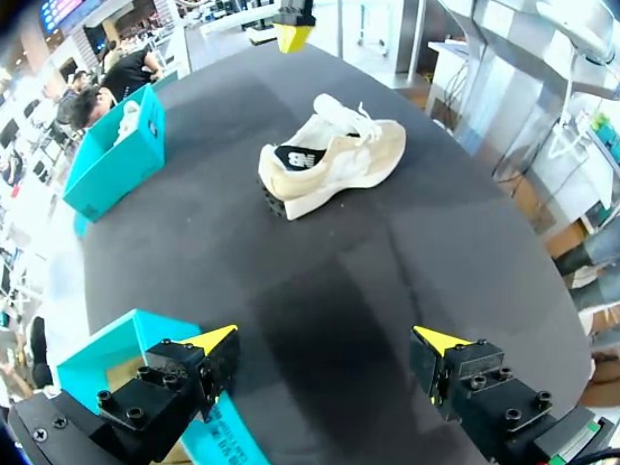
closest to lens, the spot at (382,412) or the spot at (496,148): The spot at (382,412).
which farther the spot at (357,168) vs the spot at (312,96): The spot at (312,96).
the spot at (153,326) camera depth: 8.7 inches.
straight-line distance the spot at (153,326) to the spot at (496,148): 39.4 inches.
